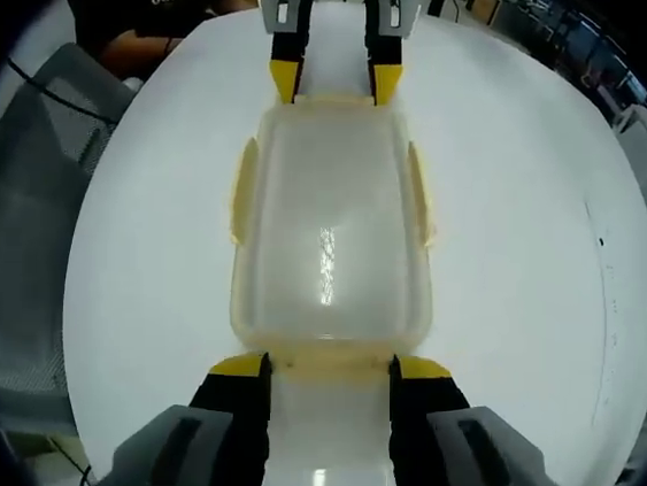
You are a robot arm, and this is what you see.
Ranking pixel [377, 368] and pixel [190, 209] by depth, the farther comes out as pixel [190, 209].
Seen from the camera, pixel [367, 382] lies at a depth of 11.6 centimeters.
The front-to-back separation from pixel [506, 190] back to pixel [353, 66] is 4.5 centimeters.
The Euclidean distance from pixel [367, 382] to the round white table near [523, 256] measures 14.5 centimeters.
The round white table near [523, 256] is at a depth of 13.8 centimeters.
